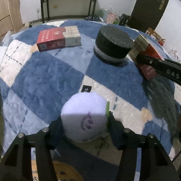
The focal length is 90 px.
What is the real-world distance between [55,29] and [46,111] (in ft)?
0.52

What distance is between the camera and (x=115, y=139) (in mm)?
72

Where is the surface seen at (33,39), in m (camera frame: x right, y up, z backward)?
(-0.143, 0.132, -0.163)

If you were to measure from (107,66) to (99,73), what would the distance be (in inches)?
0.93

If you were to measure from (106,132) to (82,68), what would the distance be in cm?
10.6

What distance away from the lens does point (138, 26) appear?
4.198 ft

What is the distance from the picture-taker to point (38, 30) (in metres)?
0.18

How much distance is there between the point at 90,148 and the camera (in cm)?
10.2

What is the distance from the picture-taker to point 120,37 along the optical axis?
4.84 inches

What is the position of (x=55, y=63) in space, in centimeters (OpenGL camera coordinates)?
(-6.0, 4.7, -14.2)

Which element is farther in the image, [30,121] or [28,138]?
[30,121]

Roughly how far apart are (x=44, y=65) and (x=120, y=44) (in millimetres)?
130

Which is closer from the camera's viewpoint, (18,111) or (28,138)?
(28,138)

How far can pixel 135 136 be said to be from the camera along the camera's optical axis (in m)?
0.07

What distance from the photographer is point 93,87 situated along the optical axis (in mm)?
135

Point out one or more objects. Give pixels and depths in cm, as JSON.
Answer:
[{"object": "pale purple plush ball", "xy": [84, 117], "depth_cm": 9.4}, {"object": "blue-and-white rug", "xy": [43, 82], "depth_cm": 12.5}]

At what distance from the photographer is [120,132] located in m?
0.08

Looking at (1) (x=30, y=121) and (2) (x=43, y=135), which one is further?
(1) (x=30, y=121)
